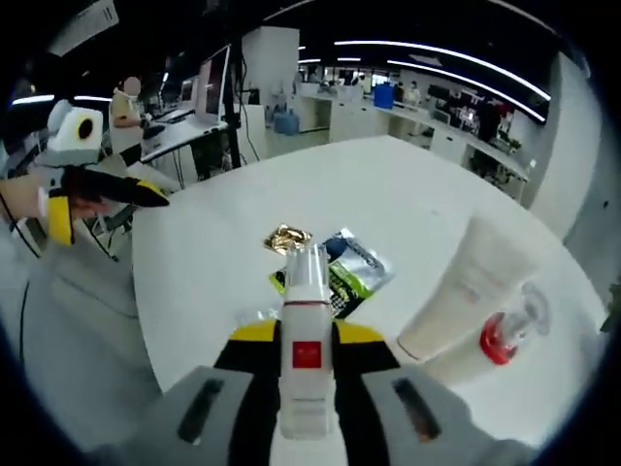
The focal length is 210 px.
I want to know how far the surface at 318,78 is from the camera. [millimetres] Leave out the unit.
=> 4217
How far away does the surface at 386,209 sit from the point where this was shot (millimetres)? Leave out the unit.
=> 414
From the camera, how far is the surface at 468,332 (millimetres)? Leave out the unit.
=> 107
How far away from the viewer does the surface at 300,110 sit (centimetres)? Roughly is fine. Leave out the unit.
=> 318
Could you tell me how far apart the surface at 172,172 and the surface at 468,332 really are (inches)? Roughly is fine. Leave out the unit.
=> 71
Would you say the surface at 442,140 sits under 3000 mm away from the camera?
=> Yes.
